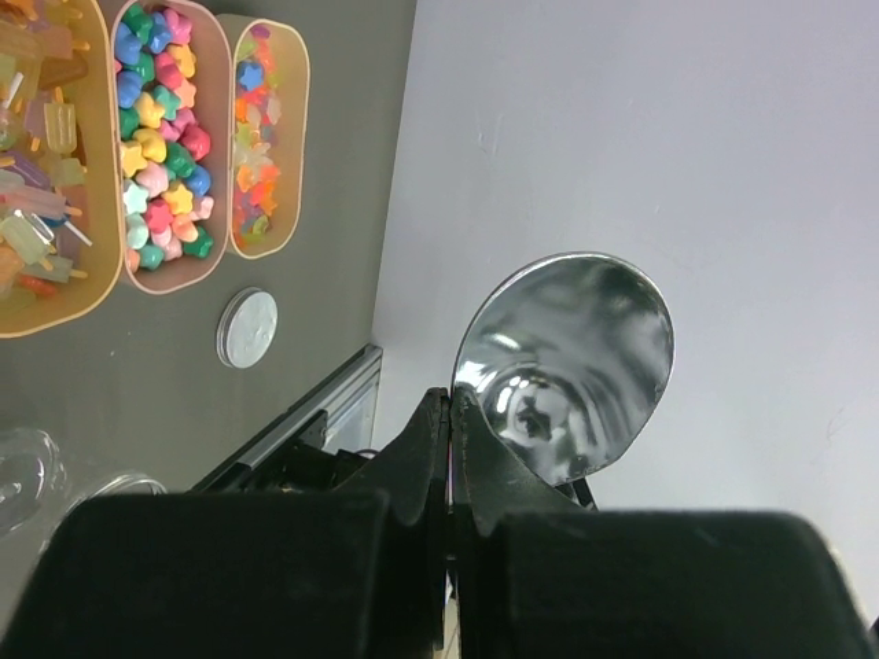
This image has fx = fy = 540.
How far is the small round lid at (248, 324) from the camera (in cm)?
55.3
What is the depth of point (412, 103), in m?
0.825
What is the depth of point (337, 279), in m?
0.750
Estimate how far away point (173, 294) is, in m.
0.450
